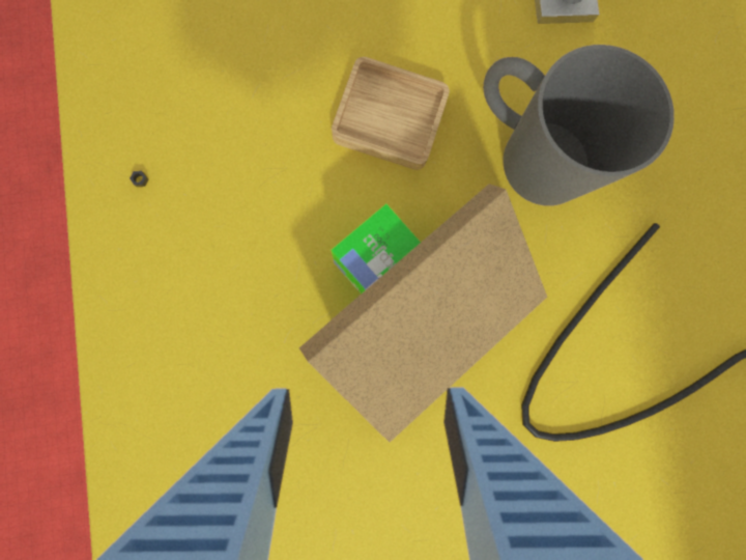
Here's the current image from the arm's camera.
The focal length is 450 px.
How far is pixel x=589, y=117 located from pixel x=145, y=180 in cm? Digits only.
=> 30.3
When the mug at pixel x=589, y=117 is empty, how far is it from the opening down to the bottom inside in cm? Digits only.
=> 7.6
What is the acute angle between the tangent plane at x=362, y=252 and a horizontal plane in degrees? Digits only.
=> 0
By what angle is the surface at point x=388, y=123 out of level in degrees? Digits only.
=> 0
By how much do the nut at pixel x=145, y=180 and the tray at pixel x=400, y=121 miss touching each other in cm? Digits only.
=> 12.9
